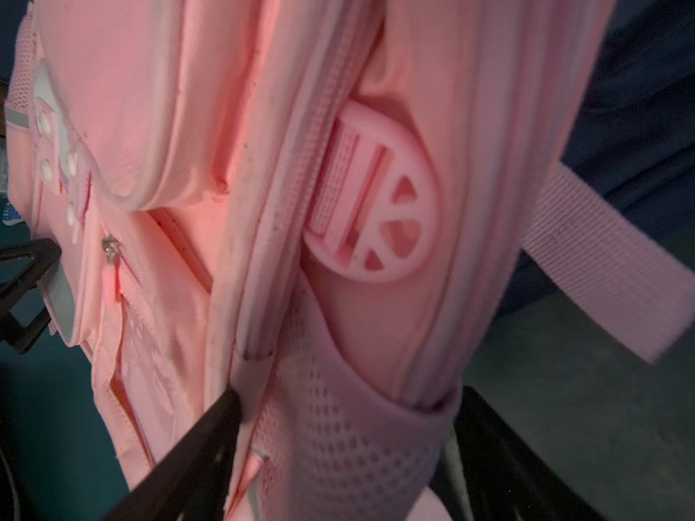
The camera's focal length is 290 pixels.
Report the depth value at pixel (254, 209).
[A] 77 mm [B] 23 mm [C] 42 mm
A
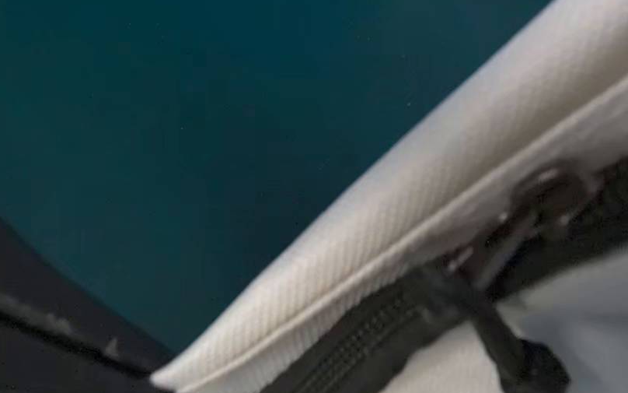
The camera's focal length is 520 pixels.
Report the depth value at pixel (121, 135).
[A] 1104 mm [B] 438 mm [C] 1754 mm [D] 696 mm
B
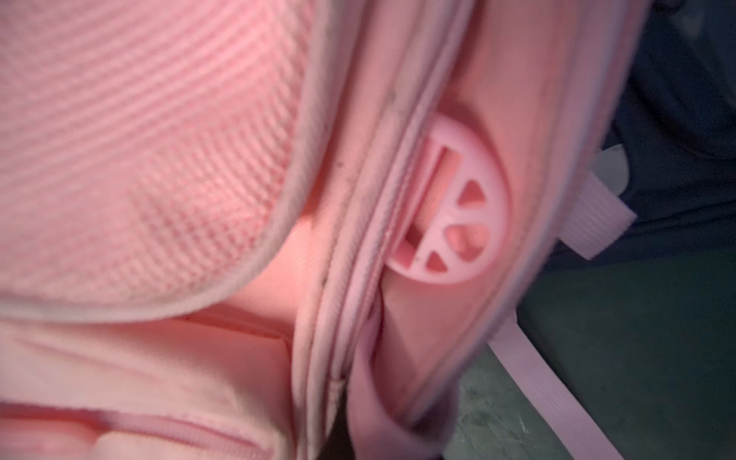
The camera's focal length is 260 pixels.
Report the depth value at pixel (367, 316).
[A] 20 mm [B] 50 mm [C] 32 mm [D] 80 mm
D
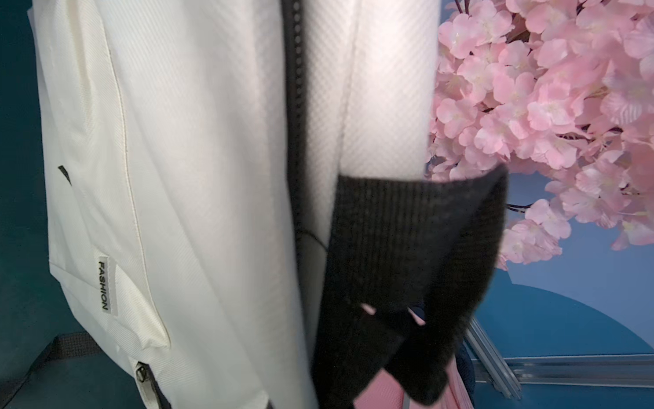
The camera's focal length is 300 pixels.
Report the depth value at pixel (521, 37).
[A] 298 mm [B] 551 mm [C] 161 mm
A
